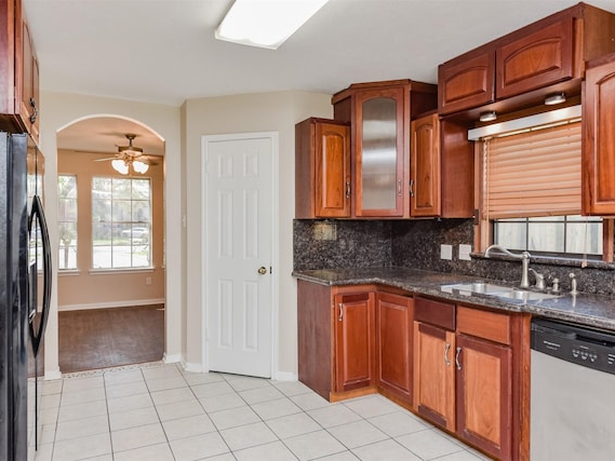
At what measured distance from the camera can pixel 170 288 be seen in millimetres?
4204

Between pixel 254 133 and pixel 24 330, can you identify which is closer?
pixel 24 330

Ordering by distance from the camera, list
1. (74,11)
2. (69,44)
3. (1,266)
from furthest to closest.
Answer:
(69,44)
(74,11)
(1,266)

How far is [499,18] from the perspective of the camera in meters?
2.38

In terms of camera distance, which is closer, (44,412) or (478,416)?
(478,416)

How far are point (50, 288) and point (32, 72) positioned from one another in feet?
3.94

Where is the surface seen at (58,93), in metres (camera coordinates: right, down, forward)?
(-2.05, -1.13, 3.82)

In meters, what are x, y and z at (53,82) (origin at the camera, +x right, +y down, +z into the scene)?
(-1.96, -1.15, 3.57)

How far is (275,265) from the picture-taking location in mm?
3744

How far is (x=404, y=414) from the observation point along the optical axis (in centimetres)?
302

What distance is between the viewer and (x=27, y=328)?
6.56 feet

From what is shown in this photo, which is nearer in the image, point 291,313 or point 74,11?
point 74,11

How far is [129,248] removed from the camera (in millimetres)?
6963

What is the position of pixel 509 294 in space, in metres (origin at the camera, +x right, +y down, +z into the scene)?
(1.24, 0.39, 2.75)

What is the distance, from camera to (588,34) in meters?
2.21

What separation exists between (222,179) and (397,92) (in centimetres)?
160

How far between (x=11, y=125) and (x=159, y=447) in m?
1.88

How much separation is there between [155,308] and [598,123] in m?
6.07

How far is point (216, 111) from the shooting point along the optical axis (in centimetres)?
391

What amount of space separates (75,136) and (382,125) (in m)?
4.06

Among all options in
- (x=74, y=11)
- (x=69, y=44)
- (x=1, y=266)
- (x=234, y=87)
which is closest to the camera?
(x=1, y=266)

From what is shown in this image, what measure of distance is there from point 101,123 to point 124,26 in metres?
2.66

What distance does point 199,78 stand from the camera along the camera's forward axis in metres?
3.41
